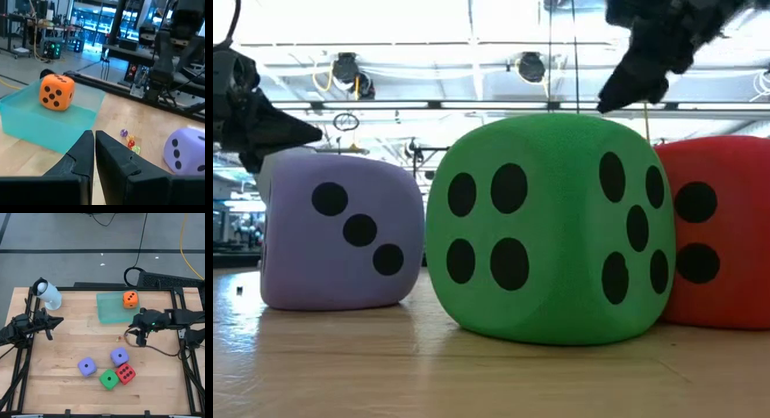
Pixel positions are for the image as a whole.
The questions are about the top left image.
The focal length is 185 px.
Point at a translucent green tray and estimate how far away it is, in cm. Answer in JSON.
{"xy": [35, 123], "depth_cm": 34.3}
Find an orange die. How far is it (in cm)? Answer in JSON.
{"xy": [57, 93], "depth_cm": 48.4}
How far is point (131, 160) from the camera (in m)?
0.068
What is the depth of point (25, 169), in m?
0.295
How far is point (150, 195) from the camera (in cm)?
4.3
